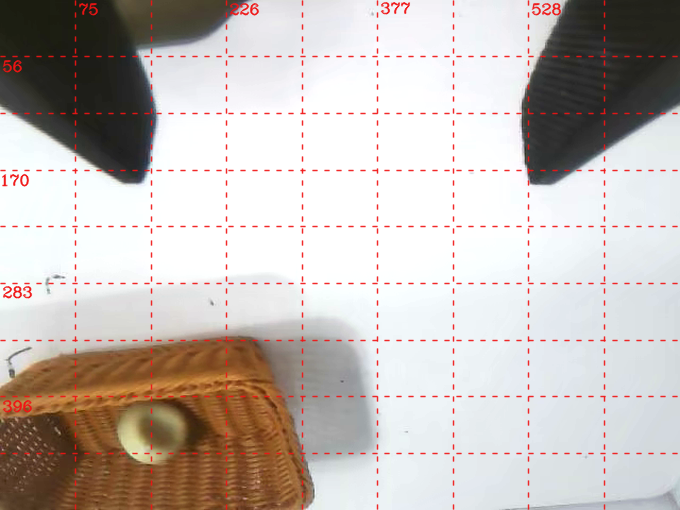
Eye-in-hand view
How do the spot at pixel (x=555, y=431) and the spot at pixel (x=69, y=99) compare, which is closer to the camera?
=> The spot at pixel (x=69, y=99).
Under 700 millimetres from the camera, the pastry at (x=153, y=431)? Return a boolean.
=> True
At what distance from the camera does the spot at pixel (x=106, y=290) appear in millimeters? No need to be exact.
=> Maybe 431 millimetres.
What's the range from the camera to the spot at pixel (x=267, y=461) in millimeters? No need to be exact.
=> Approximately 508 millimetres.
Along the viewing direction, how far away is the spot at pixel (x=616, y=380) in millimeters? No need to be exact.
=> About 502 millimetres.
